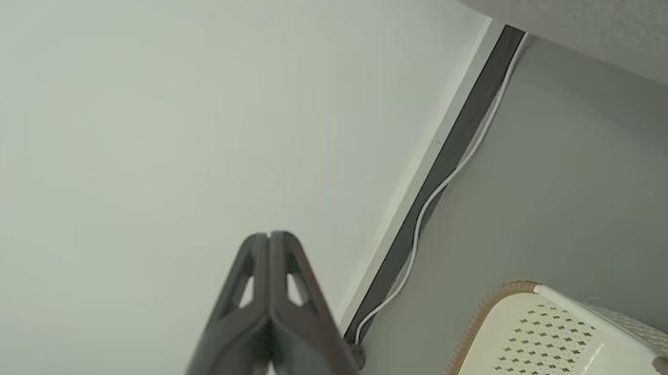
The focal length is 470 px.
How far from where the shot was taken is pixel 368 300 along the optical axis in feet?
2.791

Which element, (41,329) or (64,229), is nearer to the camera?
(64,229)

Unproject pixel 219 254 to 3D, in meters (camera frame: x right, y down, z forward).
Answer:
(-0.179, 0.108, 0.728)

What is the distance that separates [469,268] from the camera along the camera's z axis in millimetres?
684

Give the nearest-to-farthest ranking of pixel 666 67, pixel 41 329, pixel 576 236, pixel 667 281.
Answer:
1. pixel 666 67
2. pixel 667 281
3. pixel 576 236
4. pixel 41 329

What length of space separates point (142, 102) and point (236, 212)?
214mm

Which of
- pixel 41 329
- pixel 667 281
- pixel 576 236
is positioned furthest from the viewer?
pixel 41 329

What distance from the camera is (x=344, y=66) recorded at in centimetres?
63.6

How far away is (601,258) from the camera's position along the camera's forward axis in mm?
520

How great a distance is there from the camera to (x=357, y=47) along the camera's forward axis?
2.058 ft

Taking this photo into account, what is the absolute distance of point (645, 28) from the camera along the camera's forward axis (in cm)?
21.0

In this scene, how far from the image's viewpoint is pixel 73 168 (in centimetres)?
58.9

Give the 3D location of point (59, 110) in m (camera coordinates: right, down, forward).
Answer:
(-0.342, -0.098, 0.548)

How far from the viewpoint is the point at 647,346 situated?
34.0cm

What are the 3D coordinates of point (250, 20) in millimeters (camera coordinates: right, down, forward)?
(-101, -203, 570)

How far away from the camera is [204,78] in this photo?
0.587 meters

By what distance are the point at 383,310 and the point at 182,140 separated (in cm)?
47.0

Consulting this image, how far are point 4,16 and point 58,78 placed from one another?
0.086 meters

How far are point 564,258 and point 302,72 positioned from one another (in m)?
0.377

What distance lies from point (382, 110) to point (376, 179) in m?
0.111

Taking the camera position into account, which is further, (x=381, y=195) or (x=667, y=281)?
(x=381, y=195)

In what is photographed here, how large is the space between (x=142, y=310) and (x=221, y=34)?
18.35 inches

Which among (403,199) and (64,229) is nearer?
(64,229)
